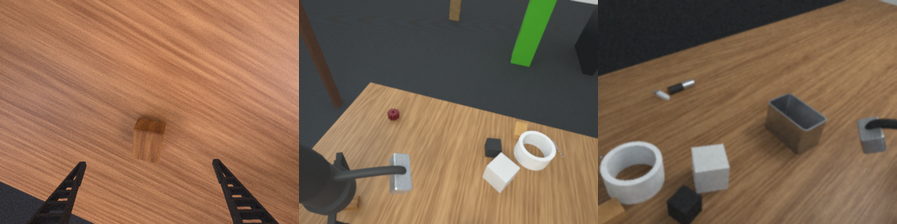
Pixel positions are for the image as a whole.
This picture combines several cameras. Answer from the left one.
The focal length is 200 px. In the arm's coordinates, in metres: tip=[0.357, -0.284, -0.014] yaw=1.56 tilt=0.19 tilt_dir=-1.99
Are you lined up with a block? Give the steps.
Block: pixel (148, 140)
Going straight down, the gripper lands at: (154, 141)
Offset right in the image ≈ -0.005 m
Offset up in the image ≈ 0.001 m
Image right, in the arm's axes = (cos(yaw), sin(yaw)) = (cos(1.56), sin(1.56)) = (0.011, 1.000)
Image up, in the arm's axes = (-sin(yaw), cos(yaw)) = (-1.000, 0.011)
Move = offset right * image right + offset up * image up = -0.005 * (0.011, 1.000) + 0.001 * (-1.000, 0.011) = (-0.001, -0.005) m
New position = tip + move = (0.357, -0.284) + (-0.001, -0.005) = (0.356, -0.289) m
Distance to move = sqrt((-0.001)^2 + (-0.005)^2) = 0.005 m
Lined up (within 0.02 m)? 0.005 < 0.02, so yes
